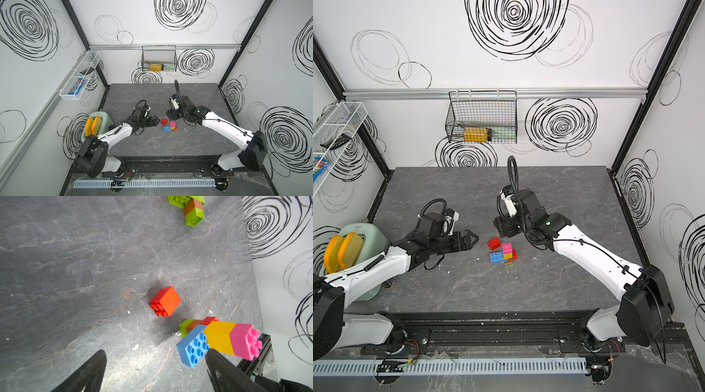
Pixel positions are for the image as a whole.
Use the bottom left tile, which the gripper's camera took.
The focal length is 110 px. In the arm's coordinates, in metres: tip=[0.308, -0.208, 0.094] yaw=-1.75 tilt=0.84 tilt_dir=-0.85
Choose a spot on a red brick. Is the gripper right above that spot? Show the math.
Red brick: pixel (165, 302)
Going straight down, the gripper lands at: (122, 338)
Error right in the picture: about 0.055 m
Error up in the picture: about 0.051 m
Picture right, in the arm's axes = (cos(yaw), sin(yaw)) = (cos(-1.75), sin(-1.75)) = (-0.178, -0.984)
Picture up, in the arm's axes = (-sin(yaw), cos(yaw)) = (0.984, -0.178)
Move = error right * picture right + error up * picture up = 0.055 * (-0.178, -0.984) + 0.051 * (0.984, -0.178) = (0.040, -0.063) m
Target = tip + move = (0.308, -0.208) + (0.040, -0.063) = (0.348, -0.271) m
Length of the move = sqrt(0.040^2 + (-0.063)^2) = 0.075 m
Lined up (within 0.02 m)? 0.075 >= 0.02, so no
